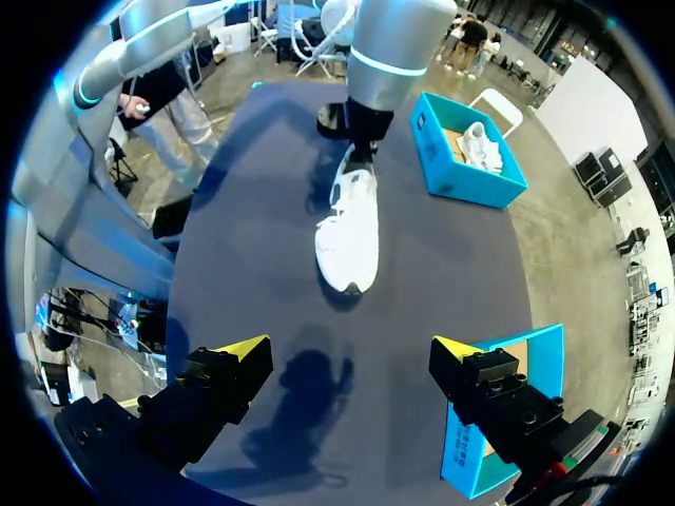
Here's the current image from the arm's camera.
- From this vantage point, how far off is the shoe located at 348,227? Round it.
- 36cm
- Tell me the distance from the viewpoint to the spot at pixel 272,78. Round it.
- 196cm
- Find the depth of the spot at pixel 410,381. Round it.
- 41cm
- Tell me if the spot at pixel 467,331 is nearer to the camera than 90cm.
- yes
